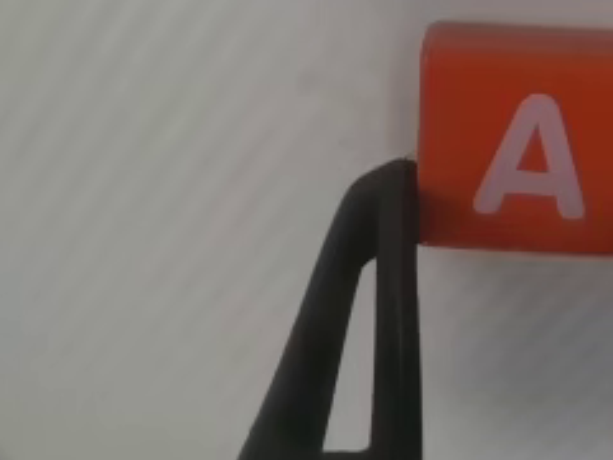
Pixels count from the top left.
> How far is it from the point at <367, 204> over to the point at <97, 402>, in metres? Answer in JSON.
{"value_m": 0.076}
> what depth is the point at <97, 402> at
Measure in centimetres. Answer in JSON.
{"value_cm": 16.4}
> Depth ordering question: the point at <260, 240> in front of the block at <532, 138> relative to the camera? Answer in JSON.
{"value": false}
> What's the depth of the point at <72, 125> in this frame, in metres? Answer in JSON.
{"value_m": 0.139}
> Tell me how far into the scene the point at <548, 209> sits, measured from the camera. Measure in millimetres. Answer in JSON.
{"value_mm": 114}
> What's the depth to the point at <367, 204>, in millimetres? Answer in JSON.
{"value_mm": 117}
